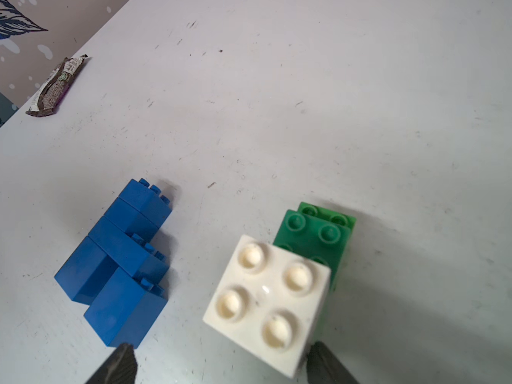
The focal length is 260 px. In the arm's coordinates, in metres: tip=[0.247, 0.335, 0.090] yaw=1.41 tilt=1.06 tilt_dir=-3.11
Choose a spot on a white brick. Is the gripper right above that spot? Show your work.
White brick: pixel (268, 300)
Spot straight below the gripper: (264, 367)
Offset right in the image ≈ 0.021 m
Offset up in the image ≈ 0.013 m
Image right, in the arm's axes = (cos(yaw), sin(yaw)) = (cos(1.41), sin(1.41)) = (0.160, 0.987)
Image up, in the arm's axes = (-sin(yaw), cos(yaw)) = (-0.987, 0.160)
Move = offset right × image right + offset up × image up = 0.021 × (0.160, 0.987) + 0.013 × (-0.987, 0.160) = (-0.009, 0.023) m
Goal = tip + move = (0.247, 0.335) + (-0.009, 0.023) = (0.238, 0.358) m
Distance to move = √((-0.009)² + 0.023²) = 0.025 m
Lined up (within 0.02 m)? 0.025 ≥ 0.02, so no
